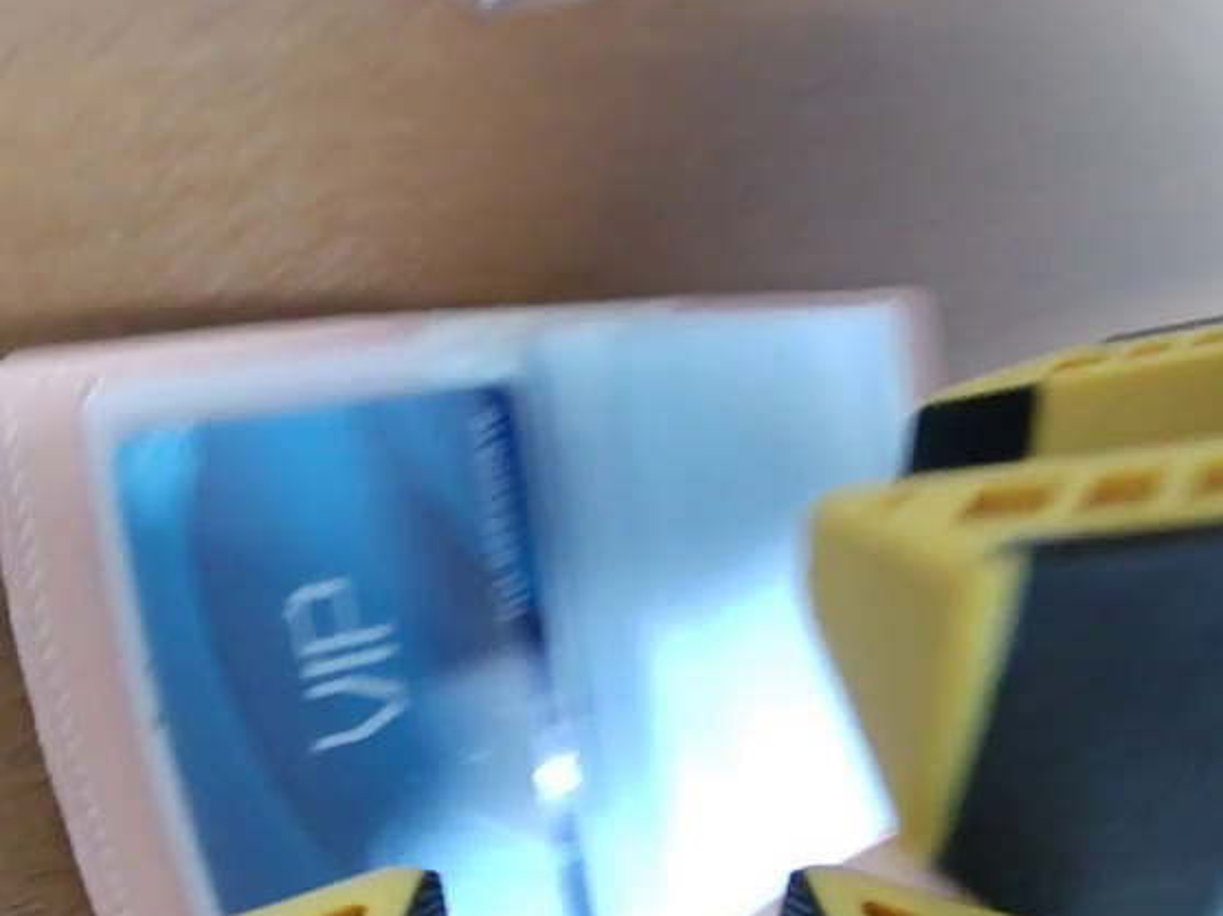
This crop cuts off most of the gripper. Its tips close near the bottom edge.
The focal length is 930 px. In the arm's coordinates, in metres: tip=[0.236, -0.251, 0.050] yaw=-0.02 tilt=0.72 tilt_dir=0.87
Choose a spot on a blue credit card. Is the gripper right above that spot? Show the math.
Blue credit card: pixel (341, 629)
Going straight down, the gripper lands at: (525, 805)
Gap right in the image ≈ -0.026 m
Gap up in the image ≈ 0.026 m
Image right, in the arm's axes = (cos(yaw), sin(yaw)) = (cos(-0.02), sin(-0.02)) = (1.000, -0.020)
Image up, in the arm's axes = (-sin(yaw), cos(yaw)) = (0.020, 1.000)
Move = gap right × image right + gap up × image up = -0.026 × (1.000, -0.020) + 0.026 × (0.020, 1.000) = (-0.025, 0.027) m
Target = tip + move = (0.236, -0.251) + (-0.025, 0.027) = (0.211, -0.224) m
Distance to move = √((-0.025)² + 0.027²) = 0.037 m
Lined up (within 0.02 m)? 0.037 ≥ 0.02, so no
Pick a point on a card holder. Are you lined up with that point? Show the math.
Card holder: pixel (438, 591)
Going straight down, the gripper lands at: (525, 805)
Gap right in the image ≈ -0.013 m
Gap up in the image ≈ 0.031 m
Image right, in the arm's axes = (cos(yaw), sin(yaw)) = (cos(-0.02), sin(-0.02)) = (1.000, -0.020)
Image up, in the arm's axes = (-sin(yaw), cos(yaw)) = (0.020, 1.000)
Move = gap right × image right + gap up × image up = -0.013 × (1.000, -0.020) + 0.031 × (0.020, 1.000) = (-0.012, 0.031) m
Target = tip + move = (0.236, -0.251) + (-0.012, 0.031) = (0.224, -0.220) m
Distance to move = √((-0.012)² + 0.031²) = 0.033 m
Lined up (within 0.02 m)? 0.033 ≥ 0.02, so no
